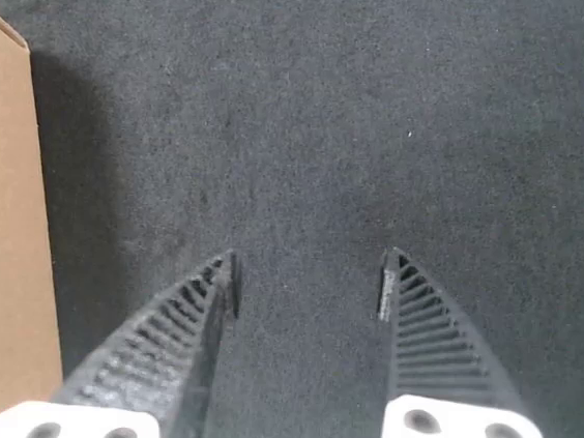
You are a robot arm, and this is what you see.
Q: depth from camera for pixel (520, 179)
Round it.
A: roughly 0.19 m
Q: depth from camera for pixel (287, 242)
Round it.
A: roughly 0.19 m
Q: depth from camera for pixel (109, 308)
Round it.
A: roughly 0.19 m
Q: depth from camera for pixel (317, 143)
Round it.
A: roughly 0.19 m
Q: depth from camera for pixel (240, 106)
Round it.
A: roughly 0.19 m
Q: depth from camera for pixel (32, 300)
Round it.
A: roughly 0.17 m
